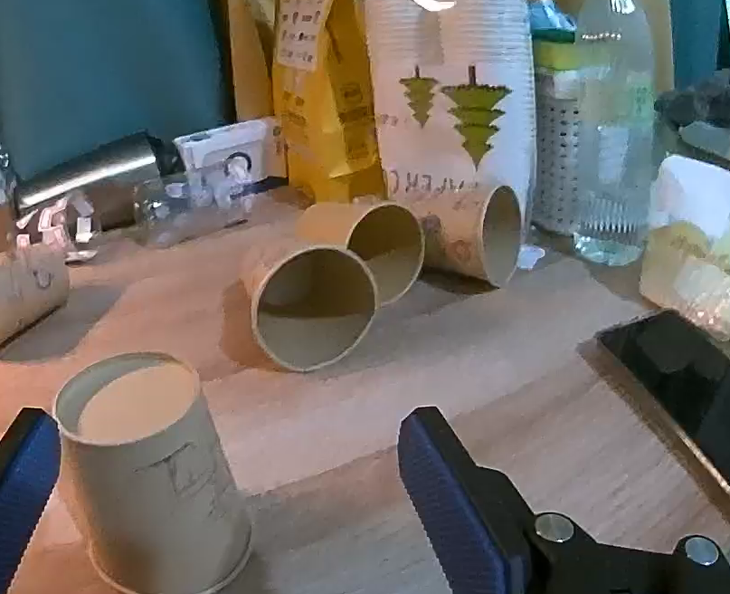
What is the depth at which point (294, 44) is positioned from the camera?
511mm

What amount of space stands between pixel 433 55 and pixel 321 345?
0.233 m

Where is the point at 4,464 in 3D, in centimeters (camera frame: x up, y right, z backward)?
(-3.2, -6.3, -8.2)

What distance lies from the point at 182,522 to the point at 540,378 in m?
0.213

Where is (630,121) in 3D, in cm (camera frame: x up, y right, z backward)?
(12.0, 20.1, -36.3)

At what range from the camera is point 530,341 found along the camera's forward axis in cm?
34.0

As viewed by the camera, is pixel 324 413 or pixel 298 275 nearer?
pixel 324 413

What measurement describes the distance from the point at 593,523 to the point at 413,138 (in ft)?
1.047

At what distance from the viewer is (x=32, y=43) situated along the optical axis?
1.454 feet

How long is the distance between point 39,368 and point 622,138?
444 mm

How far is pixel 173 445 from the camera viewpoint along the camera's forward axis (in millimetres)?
167

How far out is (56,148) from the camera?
508 millimetres

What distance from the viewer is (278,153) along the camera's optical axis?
23.64 inches

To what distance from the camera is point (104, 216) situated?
1.656ft

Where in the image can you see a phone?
(717, 423)

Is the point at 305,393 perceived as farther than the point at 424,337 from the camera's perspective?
No

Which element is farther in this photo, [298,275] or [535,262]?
[535,262]

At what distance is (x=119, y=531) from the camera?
170 millimetres
